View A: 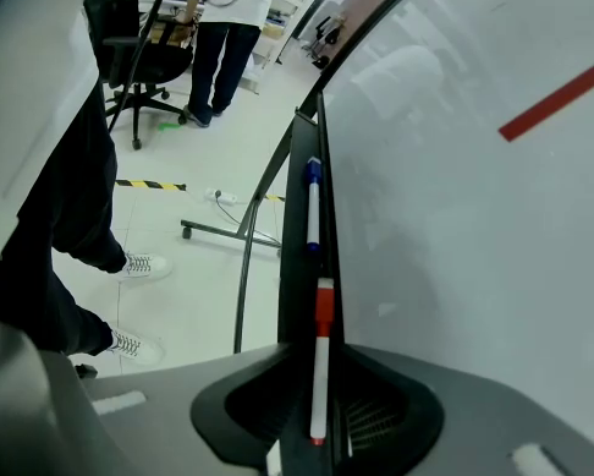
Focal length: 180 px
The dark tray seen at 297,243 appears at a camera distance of fifteen centimetres.
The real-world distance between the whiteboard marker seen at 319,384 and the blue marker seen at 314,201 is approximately fifteen centimetres.
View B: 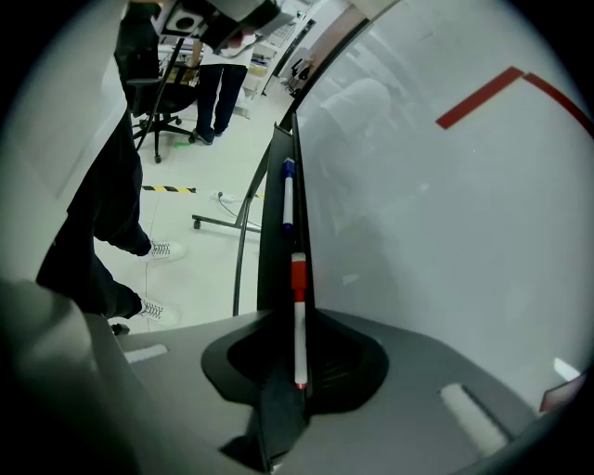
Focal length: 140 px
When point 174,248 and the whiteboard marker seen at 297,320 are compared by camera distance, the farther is point 174,248.
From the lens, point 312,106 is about twenty-one centimetres away.
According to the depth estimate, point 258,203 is one hundred eighteen centimetres from the camera.
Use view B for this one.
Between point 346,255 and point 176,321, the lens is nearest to point 346,255.
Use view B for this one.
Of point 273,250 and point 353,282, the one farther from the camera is point 273,250.
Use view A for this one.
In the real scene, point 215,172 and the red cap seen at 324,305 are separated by one hundred twenty-three centimetres, point to point.
